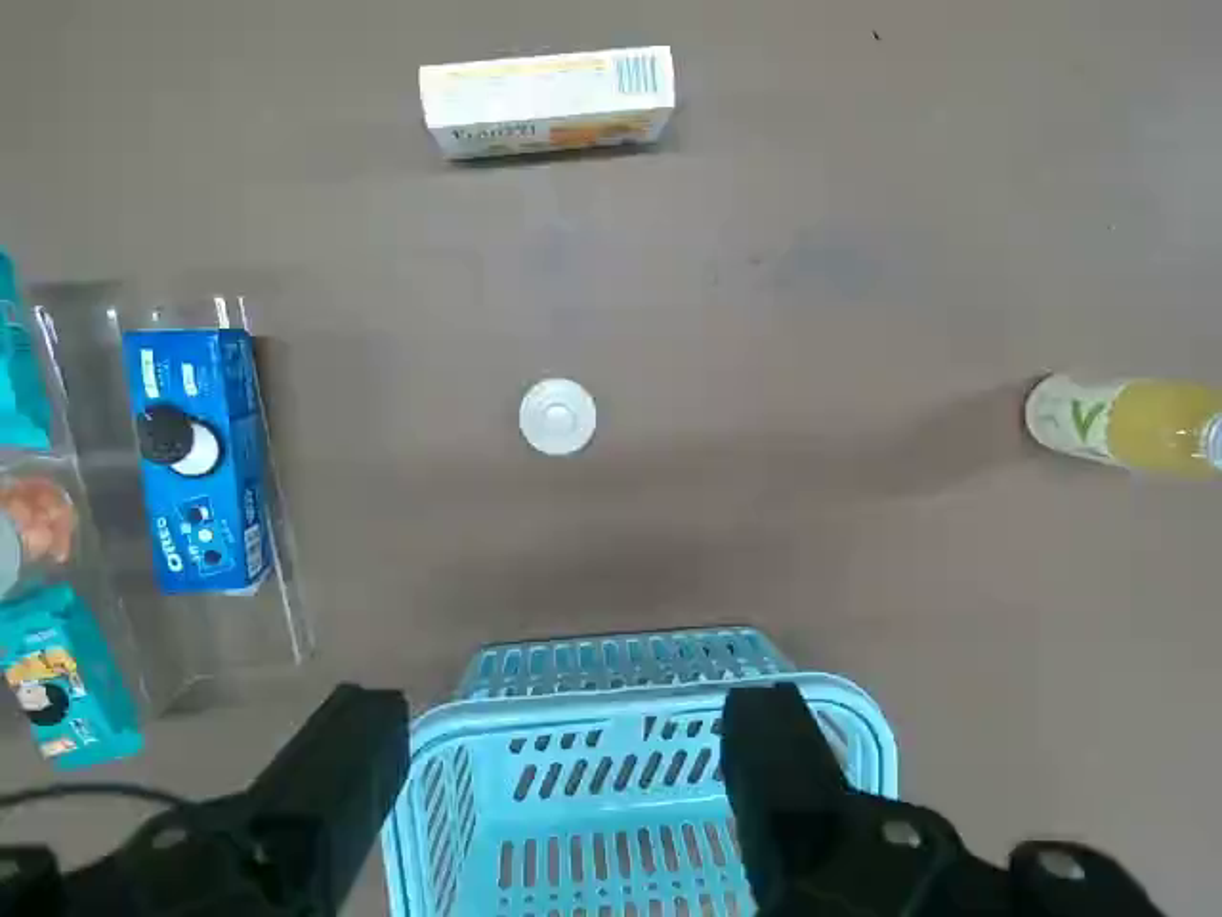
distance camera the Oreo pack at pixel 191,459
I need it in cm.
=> 48.3 cm
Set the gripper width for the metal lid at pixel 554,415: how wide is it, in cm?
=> 6.1 cm
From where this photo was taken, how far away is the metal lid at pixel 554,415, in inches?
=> 22.7 in
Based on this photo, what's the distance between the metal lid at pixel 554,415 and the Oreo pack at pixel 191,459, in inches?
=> 9.9 in
